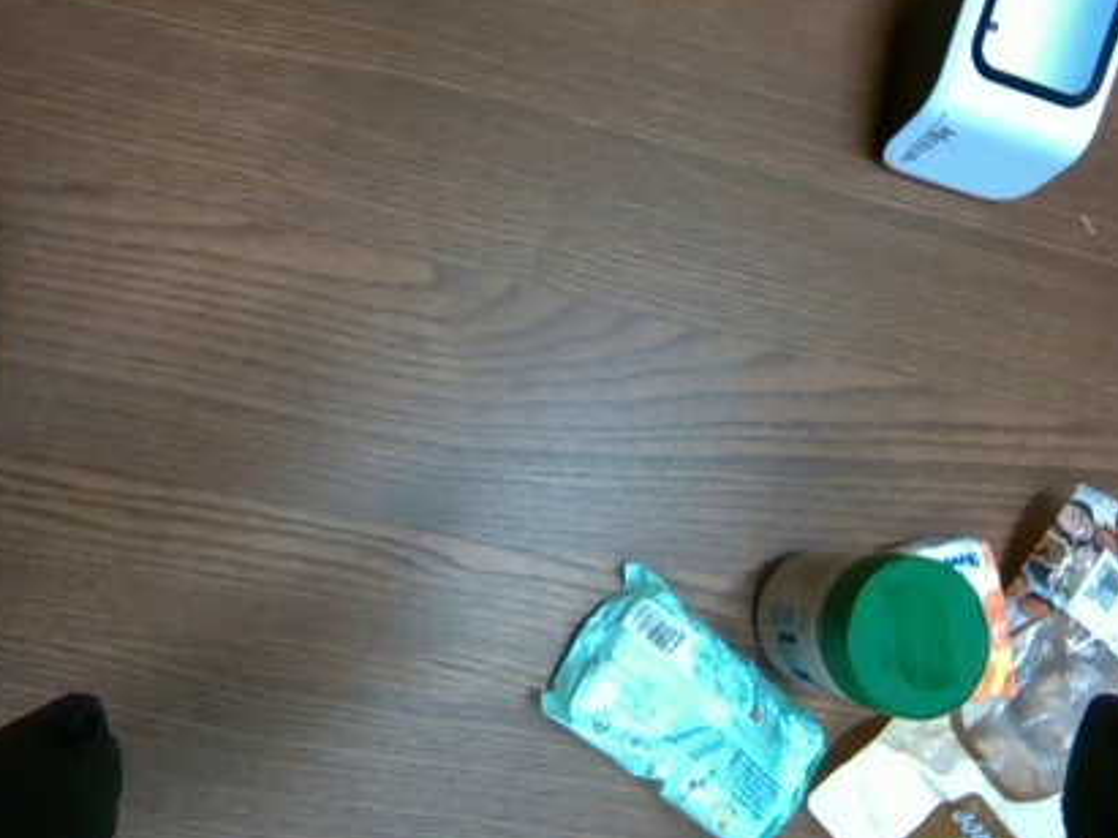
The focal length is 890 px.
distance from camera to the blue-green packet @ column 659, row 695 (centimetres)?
Maybe 39.1 centimetres.
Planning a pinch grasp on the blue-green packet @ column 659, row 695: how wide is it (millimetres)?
Probably around 69 millimetres.
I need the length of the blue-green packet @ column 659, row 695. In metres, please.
About 0.122 metres.
